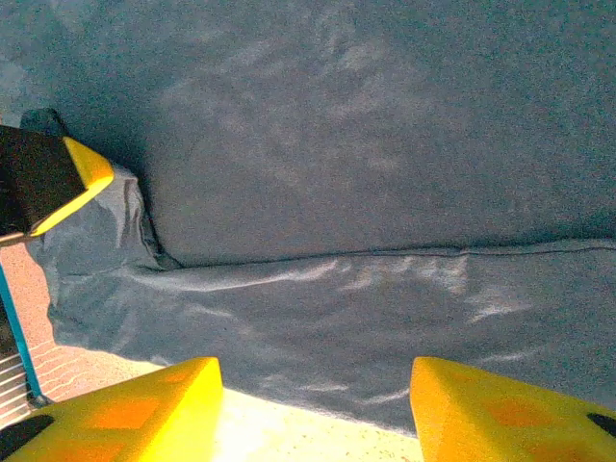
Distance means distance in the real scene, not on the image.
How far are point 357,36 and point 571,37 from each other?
8.8 cm

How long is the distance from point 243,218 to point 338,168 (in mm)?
81

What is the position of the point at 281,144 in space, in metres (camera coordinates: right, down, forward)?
(-0.016, -0.053, 0.221)

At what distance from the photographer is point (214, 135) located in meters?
0.248

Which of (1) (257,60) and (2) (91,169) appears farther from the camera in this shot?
(2) (91,169)

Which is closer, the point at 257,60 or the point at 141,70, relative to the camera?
the point at 257,60

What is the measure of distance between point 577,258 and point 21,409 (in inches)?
33.89

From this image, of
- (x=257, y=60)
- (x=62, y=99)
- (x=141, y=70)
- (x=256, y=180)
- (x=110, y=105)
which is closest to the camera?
(x=257, y=60)

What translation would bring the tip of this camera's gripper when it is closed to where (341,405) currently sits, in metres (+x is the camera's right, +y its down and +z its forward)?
(0.019, 0.077, 0.152)

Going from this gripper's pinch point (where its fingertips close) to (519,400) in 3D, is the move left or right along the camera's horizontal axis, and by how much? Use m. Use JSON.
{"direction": "right", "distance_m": 0.038}

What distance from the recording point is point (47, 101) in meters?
0.362

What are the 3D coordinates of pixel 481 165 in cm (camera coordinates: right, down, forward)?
(7.5, -3.1, 16.4)

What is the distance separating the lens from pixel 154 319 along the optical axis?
349 mm

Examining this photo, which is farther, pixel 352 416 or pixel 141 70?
pixel 141 70

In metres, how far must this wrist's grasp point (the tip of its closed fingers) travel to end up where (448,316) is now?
0.119

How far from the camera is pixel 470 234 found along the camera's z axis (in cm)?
17.4

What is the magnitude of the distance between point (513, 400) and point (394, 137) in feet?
0.451

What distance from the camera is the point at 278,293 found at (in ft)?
0.824

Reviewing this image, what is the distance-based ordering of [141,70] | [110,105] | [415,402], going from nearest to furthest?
[415,402]
[141,70]
[110,105]

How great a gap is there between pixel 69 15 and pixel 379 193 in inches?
11.96

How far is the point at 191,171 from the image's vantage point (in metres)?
0.270

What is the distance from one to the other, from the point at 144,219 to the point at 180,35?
147 millimetres

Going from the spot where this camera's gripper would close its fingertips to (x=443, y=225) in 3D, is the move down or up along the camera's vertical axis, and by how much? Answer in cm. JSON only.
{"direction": "up", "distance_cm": 3.9}

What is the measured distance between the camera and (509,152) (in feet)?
0.515

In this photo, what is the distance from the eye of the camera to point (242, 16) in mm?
213

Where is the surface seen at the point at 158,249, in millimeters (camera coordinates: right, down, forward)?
(-127, 13, 317)

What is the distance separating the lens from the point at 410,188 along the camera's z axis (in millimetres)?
185
